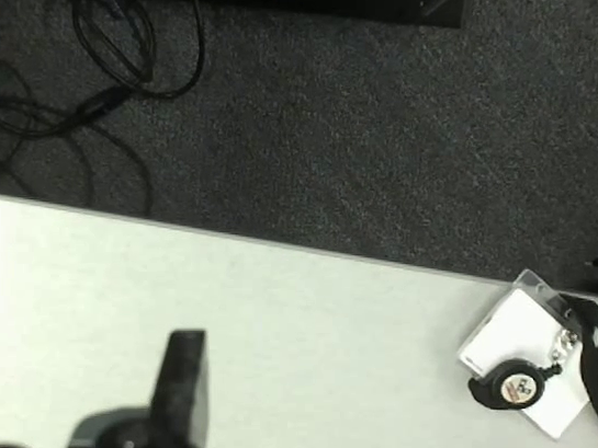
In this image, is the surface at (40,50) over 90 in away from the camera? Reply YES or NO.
NO
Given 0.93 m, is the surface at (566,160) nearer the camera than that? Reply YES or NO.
NO
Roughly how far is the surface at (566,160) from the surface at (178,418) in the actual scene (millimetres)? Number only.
1225
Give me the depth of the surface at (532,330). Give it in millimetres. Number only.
472
